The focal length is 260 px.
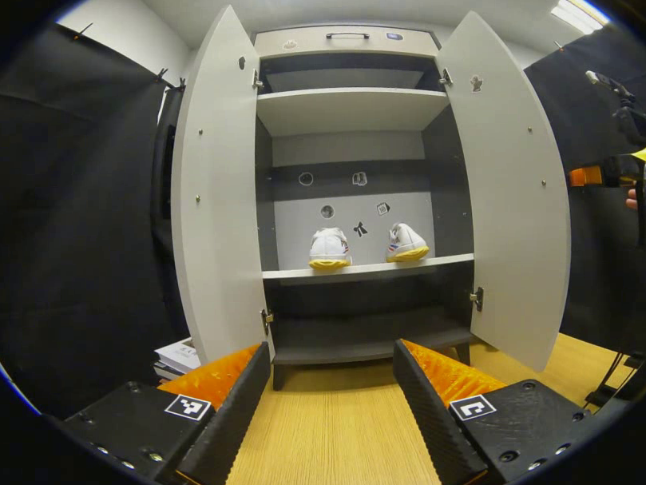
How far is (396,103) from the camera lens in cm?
53.5

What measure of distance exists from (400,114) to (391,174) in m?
0.219

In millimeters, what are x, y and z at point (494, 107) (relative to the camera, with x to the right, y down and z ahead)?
(302, -273, 318)

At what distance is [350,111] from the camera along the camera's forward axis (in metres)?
0.591

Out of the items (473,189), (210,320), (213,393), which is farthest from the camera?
(473,189)

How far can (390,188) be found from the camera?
2.481 ft

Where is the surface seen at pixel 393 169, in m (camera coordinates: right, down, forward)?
(0.218, -0.258, 0.749)

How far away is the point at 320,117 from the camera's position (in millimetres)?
623

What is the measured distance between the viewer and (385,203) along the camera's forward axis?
0.762 metres

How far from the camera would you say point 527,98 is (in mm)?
228

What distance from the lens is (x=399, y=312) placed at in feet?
2.468

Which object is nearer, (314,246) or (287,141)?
(314,246)

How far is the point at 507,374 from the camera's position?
434 millimetres

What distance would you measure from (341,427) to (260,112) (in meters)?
0.858

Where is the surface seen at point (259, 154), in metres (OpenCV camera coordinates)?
(-0.169, -0.260, 0.622)

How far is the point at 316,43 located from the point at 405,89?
27.6 centimetres

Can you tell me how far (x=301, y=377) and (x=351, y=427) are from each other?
0.253 m

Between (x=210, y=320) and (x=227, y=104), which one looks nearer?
(x=210, y=320)

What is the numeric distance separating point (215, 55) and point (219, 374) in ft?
1.526

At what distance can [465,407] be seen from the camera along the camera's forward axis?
6.4 centimetres

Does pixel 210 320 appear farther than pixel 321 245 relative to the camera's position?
No

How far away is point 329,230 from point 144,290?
82.3 centimetres

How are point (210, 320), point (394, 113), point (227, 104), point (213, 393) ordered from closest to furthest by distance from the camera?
point (213, 393) → point (210, 320) → point (227, 104) → point (394, 113)
